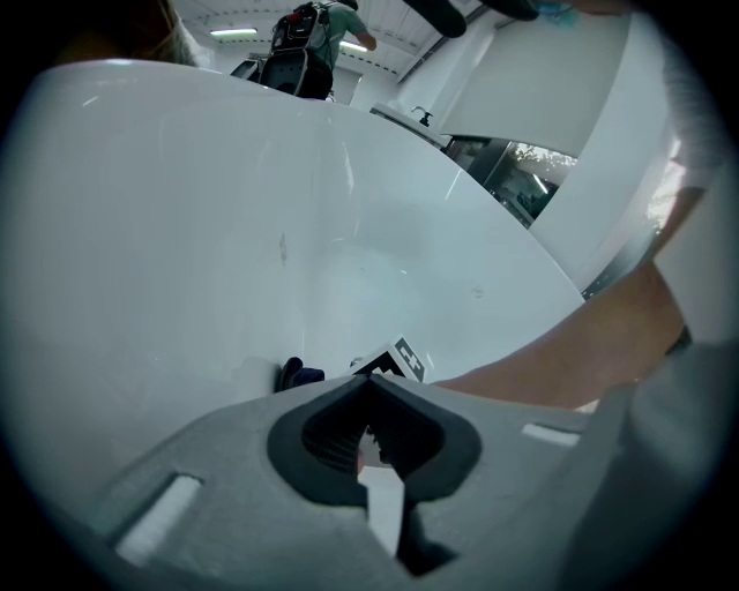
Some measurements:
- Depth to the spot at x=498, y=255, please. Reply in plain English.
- Along the camera's viewing axis, the spot at x=498, y=255 is 44.8cm out.
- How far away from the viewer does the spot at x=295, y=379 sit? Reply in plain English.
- In camera coordinates, the spot at x=295, y=379 has a depth of 24.3cm.
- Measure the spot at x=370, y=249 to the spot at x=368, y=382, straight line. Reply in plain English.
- The distance separating the spot at x=370, y=249 and the spot at x=368, y=382 is roughly 71.1cm.
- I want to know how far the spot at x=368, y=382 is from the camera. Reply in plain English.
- In camera coordinates, the spot at x=368, y=382 has a depth of 9.6cm.
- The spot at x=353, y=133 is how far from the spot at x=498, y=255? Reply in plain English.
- As the crow flies, the spot at x=498, y=255 to the spot at x=353, y=133 is 74.0cm.
